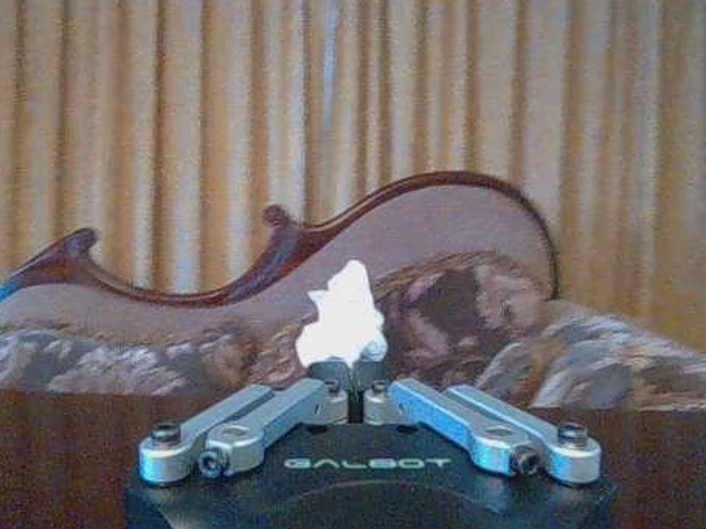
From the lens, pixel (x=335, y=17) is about 2.18 m away.
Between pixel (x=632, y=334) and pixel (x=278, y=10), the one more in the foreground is pixel (x=632, y=334).
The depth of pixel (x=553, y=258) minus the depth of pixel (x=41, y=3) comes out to -0.37 m.
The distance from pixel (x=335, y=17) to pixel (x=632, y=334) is 1.51 m.
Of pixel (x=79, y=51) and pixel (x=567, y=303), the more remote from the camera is pixel (x=79, y=51).
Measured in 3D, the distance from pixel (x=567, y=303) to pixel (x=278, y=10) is 1.44 m.
